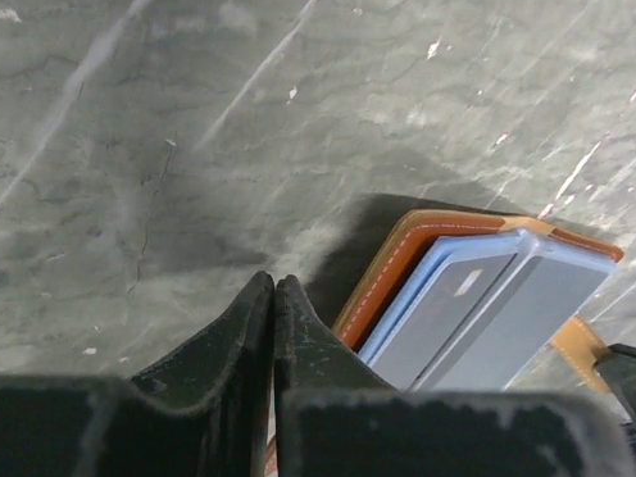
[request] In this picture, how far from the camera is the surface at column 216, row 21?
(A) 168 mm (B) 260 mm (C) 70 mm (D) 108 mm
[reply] D
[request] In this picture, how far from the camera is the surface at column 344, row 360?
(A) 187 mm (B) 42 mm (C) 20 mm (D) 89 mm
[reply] D
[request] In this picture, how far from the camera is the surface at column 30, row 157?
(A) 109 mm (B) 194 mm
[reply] A
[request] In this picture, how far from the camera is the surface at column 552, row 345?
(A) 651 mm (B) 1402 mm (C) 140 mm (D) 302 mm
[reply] D
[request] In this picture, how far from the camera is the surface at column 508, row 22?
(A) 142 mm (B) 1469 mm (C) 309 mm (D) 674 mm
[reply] A
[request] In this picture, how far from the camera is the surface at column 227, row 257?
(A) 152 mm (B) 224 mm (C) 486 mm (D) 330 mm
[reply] A
